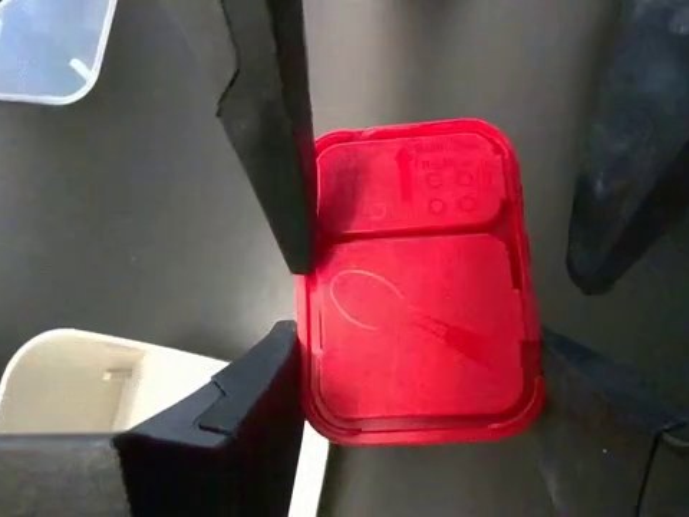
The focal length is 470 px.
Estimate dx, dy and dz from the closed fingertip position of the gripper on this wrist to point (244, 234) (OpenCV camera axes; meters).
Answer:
(-0.075, -0.034, 0.176)

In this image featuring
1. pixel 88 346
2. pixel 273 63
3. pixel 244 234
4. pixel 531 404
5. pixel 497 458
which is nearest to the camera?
pixel 273 63

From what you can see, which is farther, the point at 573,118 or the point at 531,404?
the point at 573,118

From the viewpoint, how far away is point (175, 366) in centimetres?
26.8

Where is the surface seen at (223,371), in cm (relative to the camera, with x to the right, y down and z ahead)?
(-2.0, 1.9, 7.8)

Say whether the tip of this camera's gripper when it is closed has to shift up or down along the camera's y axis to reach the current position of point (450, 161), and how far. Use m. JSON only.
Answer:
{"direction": "up", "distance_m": 0.041}

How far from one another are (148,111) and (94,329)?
141 mm

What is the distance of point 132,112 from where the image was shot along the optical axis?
0.307 m

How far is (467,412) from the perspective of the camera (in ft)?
0.291

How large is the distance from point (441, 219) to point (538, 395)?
0.039 metres

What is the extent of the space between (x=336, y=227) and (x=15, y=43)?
245mm

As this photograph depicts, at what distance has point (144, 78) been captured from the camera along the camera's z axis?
1.017 ft

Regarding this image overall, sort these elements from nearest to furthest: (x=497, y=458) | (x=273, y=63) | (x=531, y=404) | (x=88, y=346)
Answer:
1. (x=273, y=63)
2. (x=531, y=404)
3. (x=88, y=346)
4. (x=497, y=458)

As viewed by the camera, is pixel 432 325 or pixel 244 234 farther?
pixel 244 234

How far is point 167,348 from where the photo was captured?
27.6cm

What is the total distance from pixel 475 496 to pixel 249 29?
254mm

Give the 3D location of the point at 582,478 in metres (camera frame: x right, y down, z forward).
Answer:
(0.039, 0.036, 0.074)

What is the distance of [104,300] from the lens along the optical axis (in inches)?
11.26

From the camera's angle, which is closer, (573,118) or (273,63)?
(273,63)

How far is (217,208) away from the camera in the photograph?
289 millimetres

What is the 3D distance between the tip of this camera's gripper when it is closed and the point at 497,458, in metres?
0.177

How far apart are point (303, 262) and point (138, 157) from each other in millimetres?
247

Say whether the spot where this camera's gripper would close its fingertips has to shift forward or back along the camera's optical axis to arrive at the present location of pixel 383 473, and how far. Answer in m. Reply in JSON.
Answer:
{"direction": "forward", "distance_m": 0.142}

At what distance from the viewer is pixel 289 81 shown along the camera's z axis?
0.070m

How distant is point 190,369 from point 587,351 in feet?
0.760

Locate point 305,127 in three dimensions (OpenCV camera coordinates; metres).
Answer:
(-0.007, -0.022, 0.078)

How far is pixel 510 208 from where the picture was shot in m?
0.095
